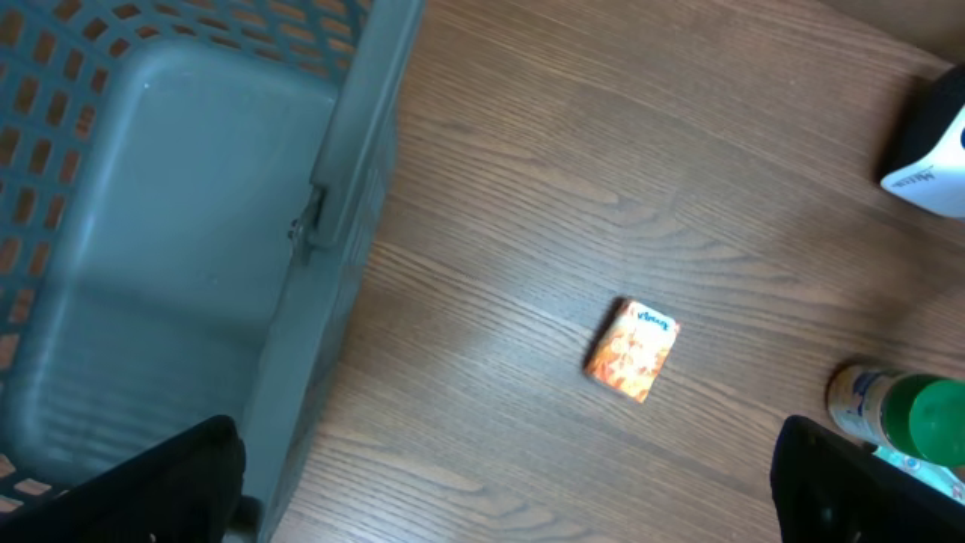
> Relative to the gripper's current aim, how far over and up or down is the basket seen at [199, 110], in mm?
239 left, 15 up
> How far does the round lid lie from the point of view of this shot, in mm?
364
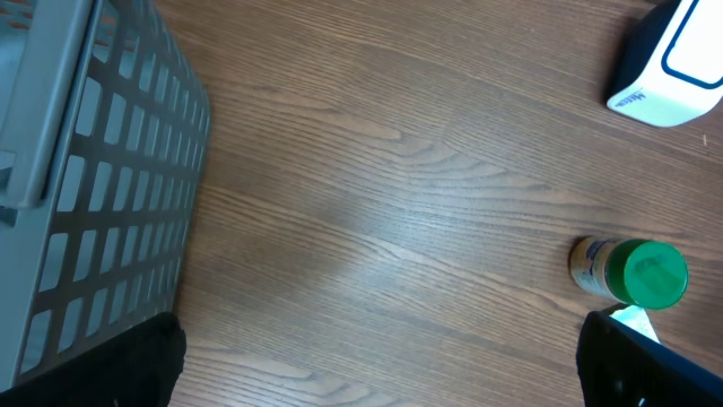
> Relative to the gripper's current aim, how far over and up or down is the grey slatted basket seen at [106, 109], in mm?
121 left, 37 up
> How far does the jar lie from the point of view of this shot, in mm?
343
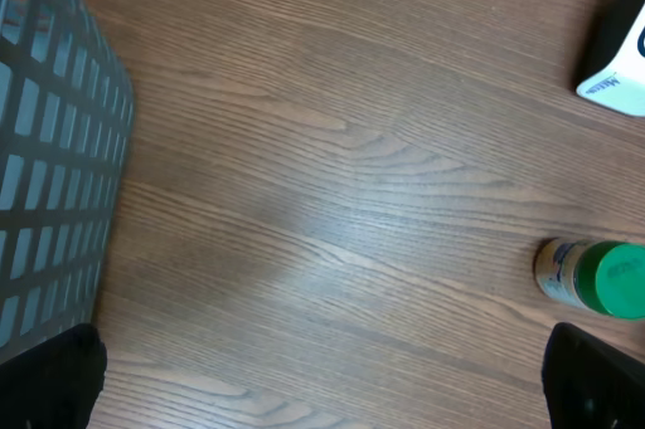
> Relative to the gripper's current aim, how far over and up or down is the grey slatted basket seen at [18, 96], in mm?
121 left, 37 up
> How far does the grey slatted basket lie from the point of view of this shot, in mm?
173
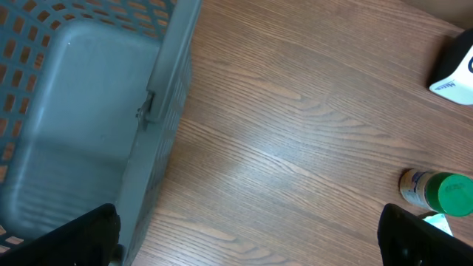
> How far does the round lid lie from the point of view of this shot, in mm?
366
